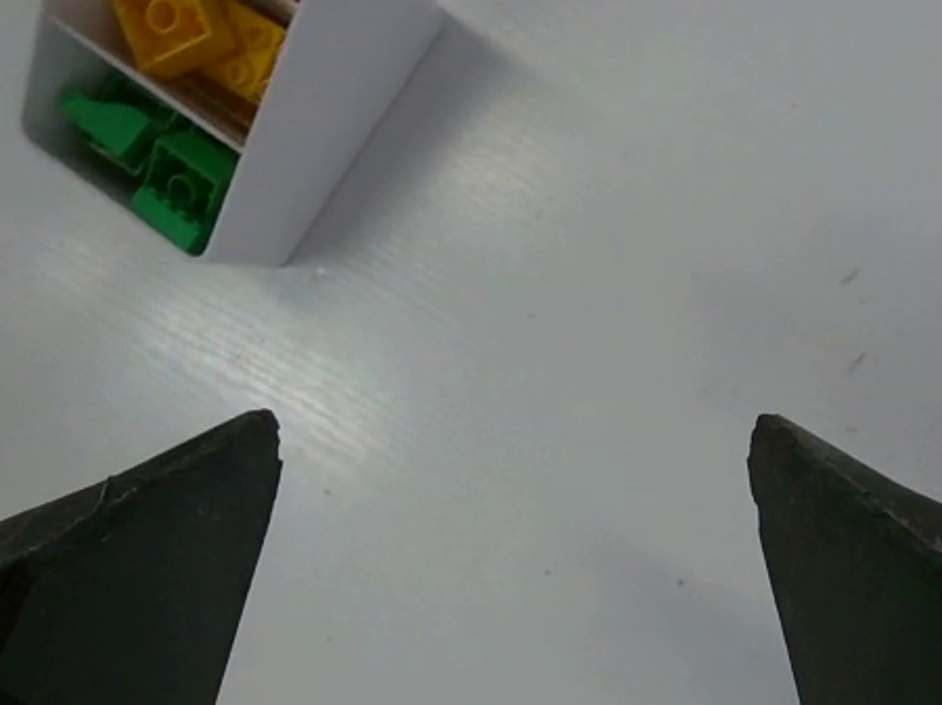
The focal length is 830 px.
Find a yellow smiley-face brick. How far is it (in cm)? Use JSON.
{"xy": [168, 9], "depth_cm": 31.0}
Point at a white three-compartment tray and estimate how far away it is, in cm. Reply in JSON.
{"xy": [363, 26], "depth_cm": 30.0}
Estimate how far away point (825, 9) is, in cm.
35.0
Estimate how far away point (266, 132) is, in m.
0.28
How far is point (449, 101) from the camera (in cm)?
36.7
